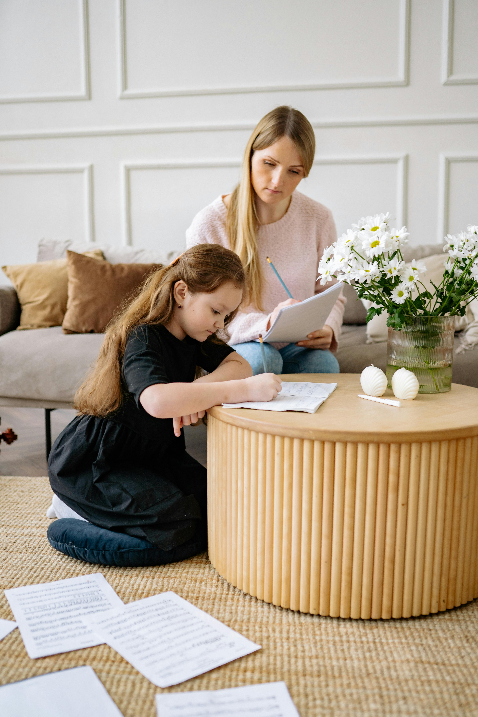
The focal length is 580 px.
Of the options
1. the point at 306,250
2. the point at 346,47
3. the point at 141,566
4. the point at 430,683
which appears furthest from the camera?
the point at 346,47

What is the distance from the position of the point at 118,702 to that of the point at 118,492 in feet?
1.63

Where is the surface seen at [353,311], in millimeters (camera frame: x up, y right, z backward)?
(201, 491, -2475)

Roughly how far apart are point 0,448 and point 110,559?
1.18m

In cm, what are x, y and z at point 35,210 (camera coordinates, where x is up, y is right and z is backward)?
(80, -110, -312)

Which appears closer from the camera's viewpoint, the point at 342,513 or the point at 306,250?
the point at 342,513

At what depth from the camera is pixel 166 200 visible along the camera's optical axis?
298 cm

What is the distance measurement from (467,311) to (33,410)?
6.95 ft

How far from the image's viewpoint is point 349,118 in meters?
2.78

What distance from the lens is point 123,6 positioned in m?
2.86

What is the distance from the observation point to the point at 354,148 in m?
2.80

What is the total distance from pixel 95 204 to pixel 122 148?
0.32m

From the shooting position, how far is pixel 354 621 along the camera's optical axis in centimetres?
105

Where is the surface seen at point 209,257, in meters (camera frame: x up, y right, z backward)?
(0.22, -0.07, -1.28)

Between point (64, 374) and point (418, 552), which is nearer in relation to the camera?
point (418, 552)

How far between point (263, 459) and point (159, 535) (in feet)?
1.19

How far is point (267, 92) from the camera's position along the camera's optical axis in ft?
9.28

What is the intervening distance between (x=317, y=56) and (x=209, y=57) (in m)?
0.53

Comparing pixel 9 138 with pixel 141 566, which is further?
pixel 9 138

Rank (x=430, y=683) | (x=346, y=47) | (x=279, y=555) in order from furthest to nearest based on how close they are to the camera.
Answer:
(x=346, y=47) → (x=279, y=555) → (x=430, y=683)

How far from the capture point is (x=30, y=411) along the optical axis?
2941mm

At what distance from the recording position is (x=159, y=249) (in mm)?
3025

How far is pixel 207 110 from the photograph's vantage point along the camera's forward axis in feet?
9.46
